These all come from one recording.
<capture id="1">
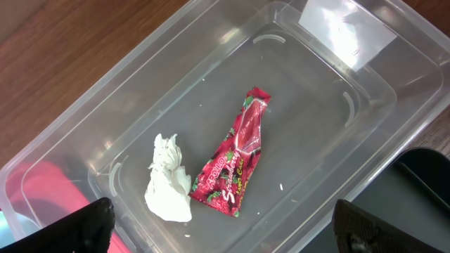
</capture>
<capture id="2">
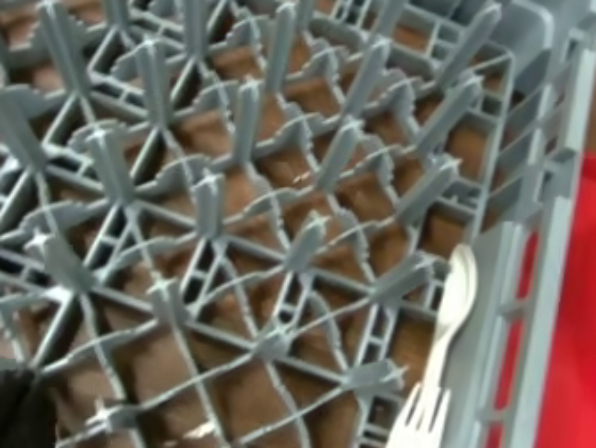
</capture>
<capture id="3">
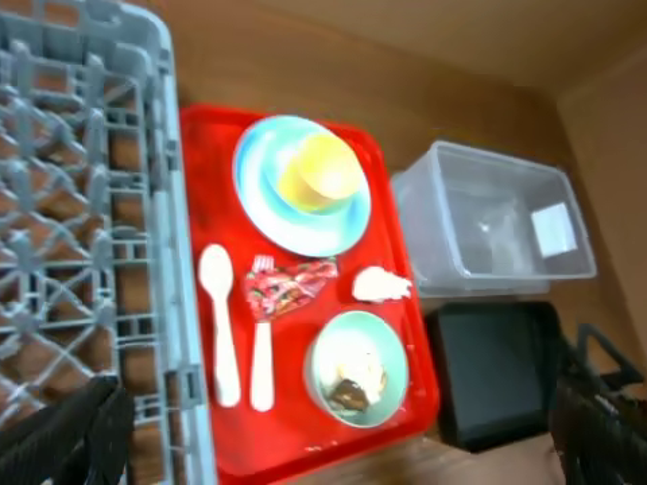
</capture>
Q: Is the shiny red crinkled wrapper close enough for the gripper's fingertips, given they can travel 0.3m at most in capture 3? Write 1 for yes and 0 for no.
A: 0
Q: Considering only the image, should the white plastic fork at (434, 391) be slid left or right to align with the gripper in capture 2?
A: Left
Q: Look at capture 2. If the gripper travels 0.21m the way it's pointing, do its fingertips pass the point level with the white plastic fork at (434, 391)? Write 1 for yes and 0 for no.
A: 1
